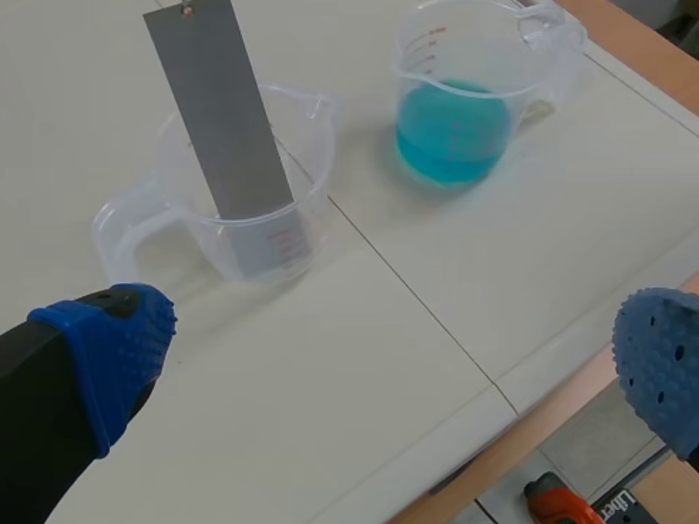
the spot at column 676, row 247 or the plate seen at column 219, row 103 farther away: The spot at column 676, row 247
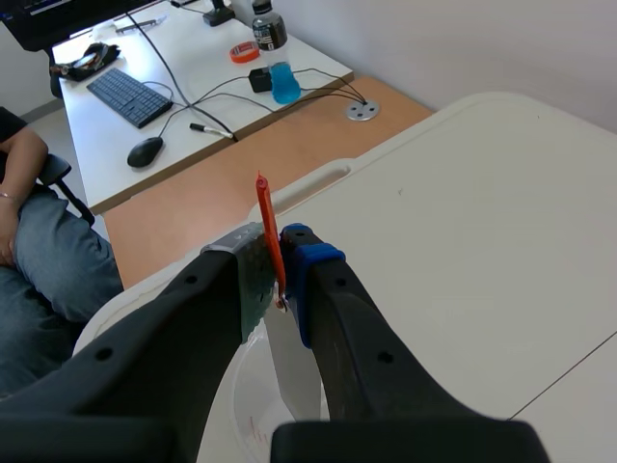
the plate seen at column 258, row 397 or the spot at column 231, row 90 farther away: The spot at column 231, row 90
